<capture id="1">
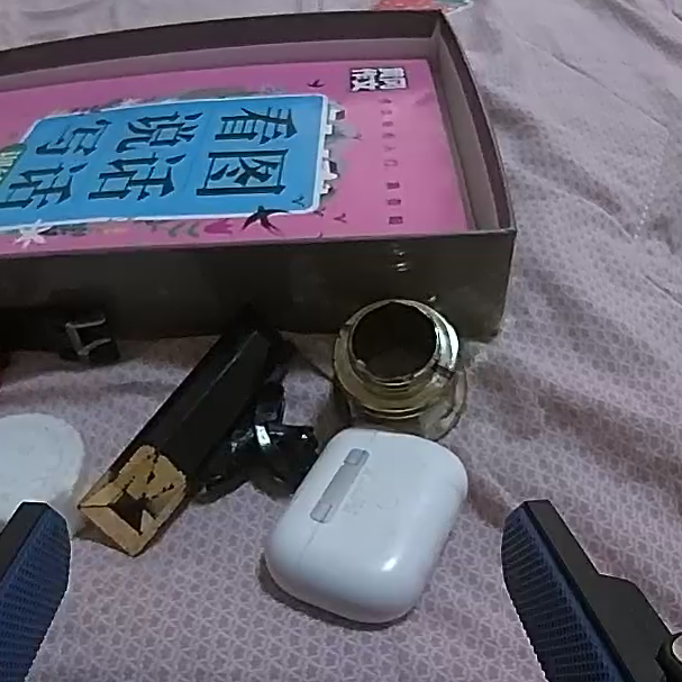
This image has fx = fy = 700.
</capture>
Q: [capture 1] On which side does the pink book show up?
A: Left
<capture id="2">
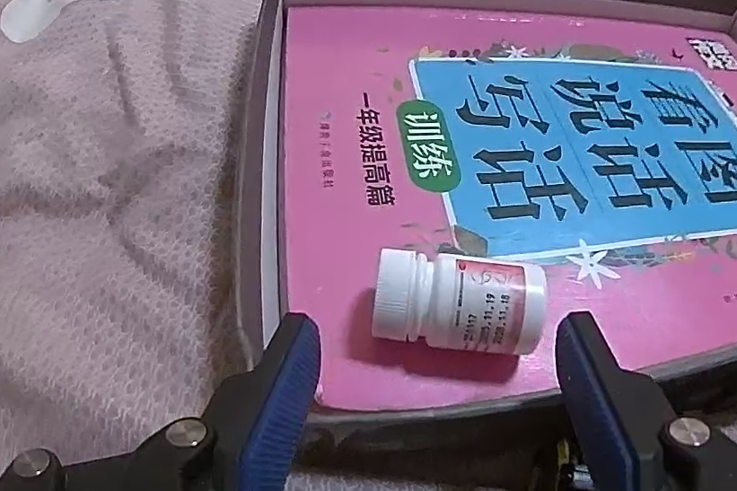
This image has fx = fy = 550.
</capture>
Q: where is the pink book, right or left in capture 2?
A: Right
